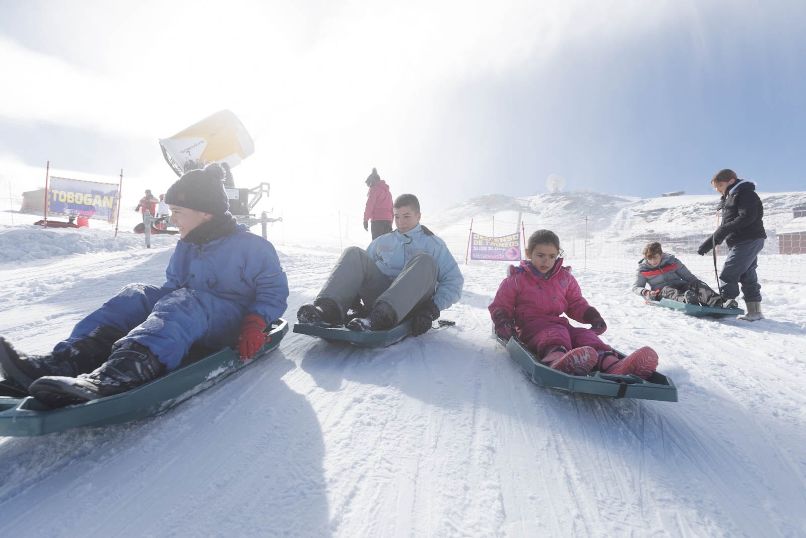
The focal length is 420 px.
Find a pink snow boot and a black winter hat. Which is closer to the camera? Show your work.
Pink snow boot: at (572, 360), depth: about 133.1 cm
Black winter hat: at (201, 190), depth: about 155.5 cm
Depths: 133.1 < 155.5
Answer: pink snow boot
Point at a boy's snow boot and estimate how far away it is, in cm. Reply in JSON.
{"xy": [103, 378], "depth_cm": 106.0}
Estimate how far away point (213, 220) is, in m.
1.583
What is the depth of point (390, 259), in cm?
222.7
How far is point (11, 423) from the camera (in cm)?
90.6
